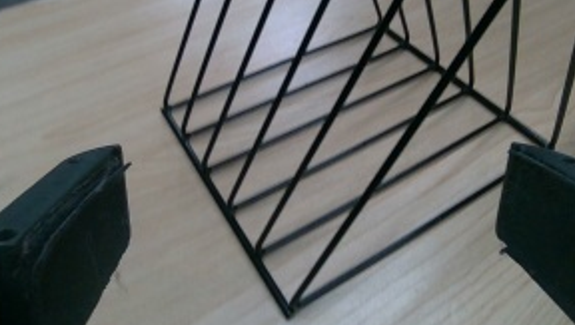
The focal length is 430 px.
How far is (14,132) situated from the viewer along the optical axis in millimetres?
273

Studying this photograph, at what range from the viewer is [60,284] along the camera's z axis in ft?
0.220

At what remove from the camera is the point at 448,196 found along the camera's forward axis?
250 mm

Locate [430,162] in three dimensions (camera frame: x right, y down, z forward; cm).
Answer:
(8.5, 0.0, 26.4)

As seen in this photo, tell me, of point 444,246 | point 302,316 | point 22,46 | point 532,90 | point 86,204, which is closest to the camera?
point 86,204

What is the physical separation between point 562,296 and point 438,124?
21.5cm

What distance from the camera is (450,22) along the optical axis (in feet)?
1.177

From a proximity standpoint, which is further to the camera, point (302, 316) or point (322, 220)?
point (322, 220)

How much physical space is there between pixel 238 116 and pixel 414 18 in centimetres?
18.3

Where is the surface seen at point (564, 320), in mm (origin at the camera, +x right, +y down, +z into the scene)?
(126, 72, 208)

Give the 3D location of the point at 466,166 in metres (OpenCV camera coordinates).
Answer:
(0.106, 0.002, 0.263)

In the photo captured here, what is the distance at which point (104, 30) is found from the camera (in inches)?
13.66

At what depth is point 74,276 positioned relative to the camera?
0.071 m

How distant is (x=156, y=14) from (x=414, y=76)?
21.9cm

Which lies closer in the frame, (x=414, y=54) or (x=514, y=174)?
(x=514, y=174)

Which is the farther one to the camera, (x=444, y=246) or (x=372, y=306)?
(x=444, y=246)

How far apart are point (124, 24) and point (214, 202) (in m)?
0.201

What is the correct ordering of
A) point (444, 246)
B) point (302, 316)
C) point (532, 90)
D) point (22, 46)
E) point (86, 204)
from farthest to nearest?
1. point (22, 46)
2. point (532, 90)
3. point (444, 246)
4. point (302, 316)
5. point (86, 204)

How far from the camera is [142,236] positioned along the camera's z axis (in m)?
0.229

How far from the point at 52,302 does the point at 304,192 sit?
0.623 ft

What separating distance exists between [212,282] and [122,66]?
0.188 m

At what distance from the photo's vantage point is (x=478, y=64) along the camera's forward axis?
12.77 inches

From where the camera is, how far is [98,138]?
0.271m
